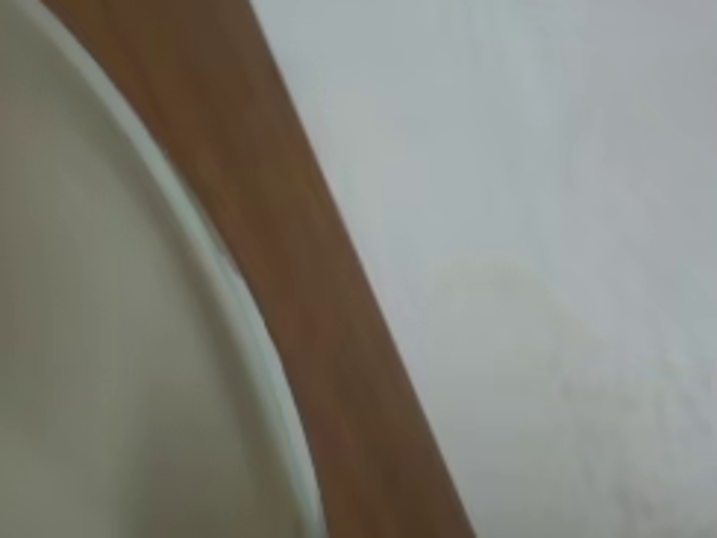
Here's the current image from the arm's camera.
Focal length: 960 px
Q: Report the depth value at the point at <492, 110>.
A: It's 0.542 m away.
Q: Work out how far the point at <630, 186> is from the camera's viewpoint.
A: Roughly 0.536 m from the viewpoint.
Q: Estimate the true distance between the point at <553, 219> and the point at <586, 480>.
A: About 0.220 m apart.
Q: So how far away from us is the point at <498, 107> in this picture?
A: 0.539 m, roughly.
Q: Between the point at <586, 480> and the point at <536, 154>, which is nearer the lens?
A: The point at <536, 154> is closest.
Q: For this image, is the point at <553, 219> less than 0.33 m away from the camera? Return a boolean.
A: False
